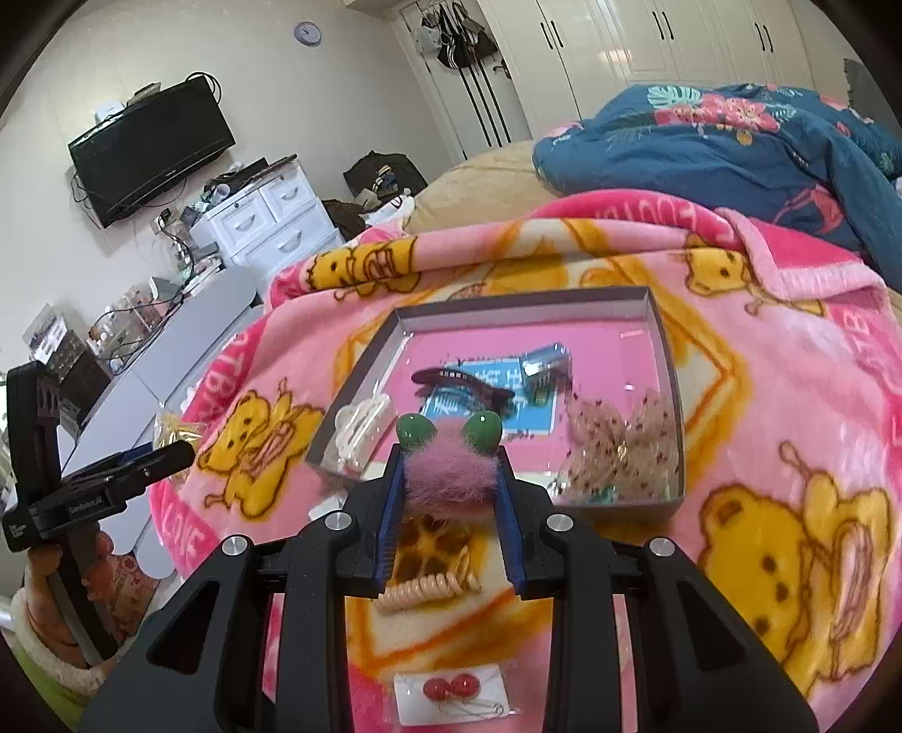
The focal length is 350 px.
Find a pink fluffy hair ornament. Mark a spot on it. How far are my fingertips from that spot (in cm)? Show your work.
Where the fingertips would meet: at (451, 466), depth ≈ 12.9 cm
Pink fluffy hair ornament: at (449, 462), depth ≈ 11.1 cm
Ahead = object depth - fingertip depth = 11.1 - 12.9 = -1.8 cm
Right of the fingertips ≈ -0.1 cm
Down from the fingertips ≈ -0.7 cm
Straight-line distance = √(ahead² + right² + down²) = √((-1.8)² + (-0.1)² + (-0.7)²) = 1.9 cm
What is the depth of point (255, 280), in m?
1.194
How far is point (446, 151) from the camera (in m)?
2.951
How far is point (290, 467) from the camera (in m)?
0.343
